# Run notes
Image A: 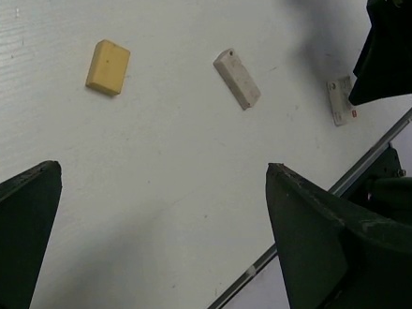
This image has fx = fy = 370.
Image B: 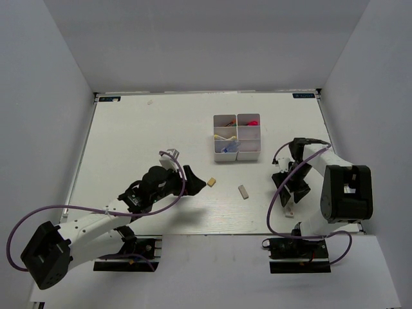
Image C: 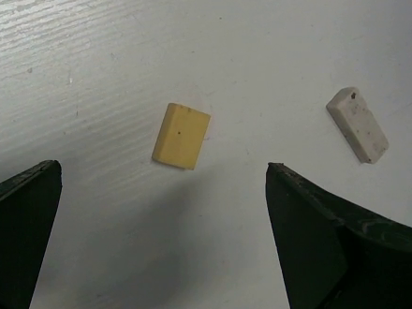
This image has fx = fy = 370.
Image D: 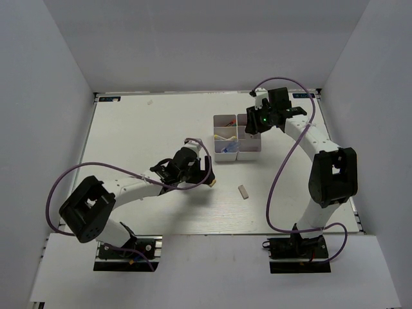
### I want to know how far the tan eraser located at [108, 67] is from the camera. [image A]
24.8 cm

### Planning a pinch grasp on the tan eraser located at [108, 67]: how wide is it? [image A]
2.4 cm

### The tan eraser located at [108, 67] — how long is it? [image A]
3.5 cm

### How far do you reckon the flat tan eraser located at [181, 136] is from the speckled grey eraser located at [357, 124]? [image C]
12.7 cm

